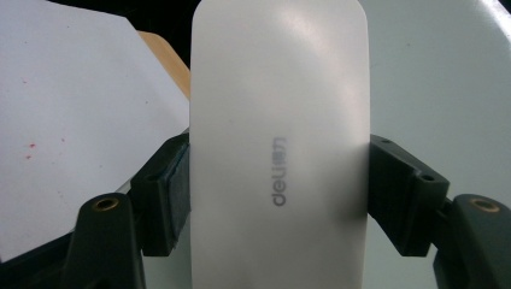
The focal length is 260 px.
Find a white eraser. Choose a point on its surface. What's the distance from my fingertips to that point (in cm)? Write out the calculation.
Where the fingertips would meet: pixel (275, 159), depth ≈ 11.2 cm
White eraser: pixel (279, 108), depth ≈ 8.9 cm
Ahead = object depth − fingertip depth = 8.9 − 11.2 = -2.3 cm
Right of the fingertips ≈ -0.1 cm
Down from the fingertips ≈ -1.8 cm
Straight-line distance = √(ahead² + right² + down²) = √((-2.3)² + (-0.1)² + (-1.8)²) = 2.9 cm
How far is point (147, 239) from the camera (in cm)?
7.1
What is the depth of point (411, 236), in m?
0.072
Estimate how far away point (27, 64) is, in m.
0.256
